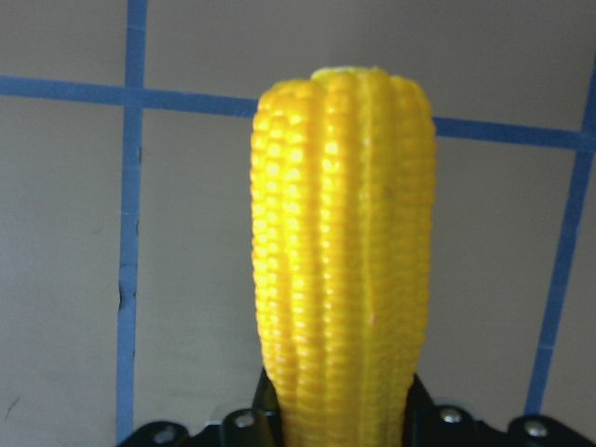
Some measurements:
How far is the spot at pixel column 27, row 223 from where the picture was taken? 0.236 meters
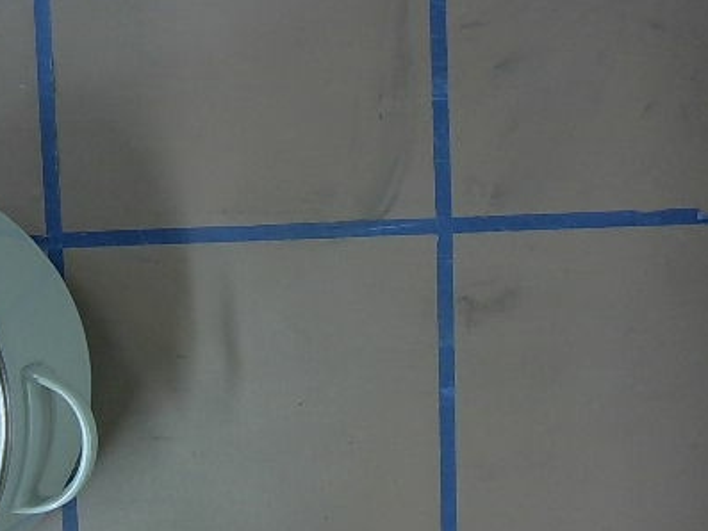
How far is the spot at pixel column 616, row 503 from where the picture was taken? 0.517 meters
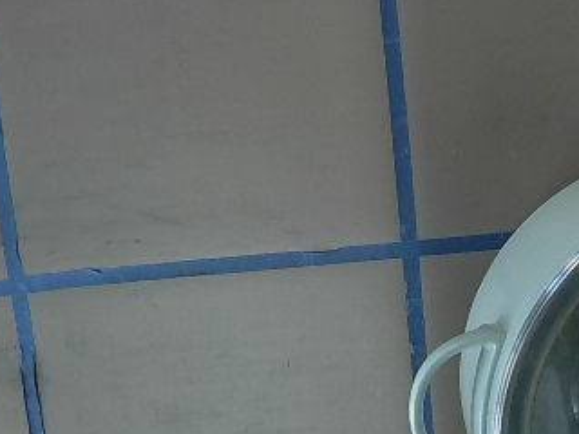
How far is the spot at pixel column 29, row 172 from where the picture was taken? 0.509 meters
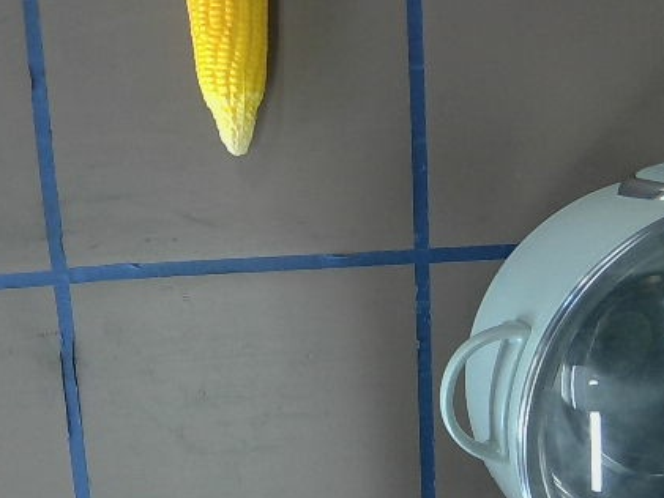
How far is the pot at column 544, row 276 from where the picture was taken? 0.387 meters
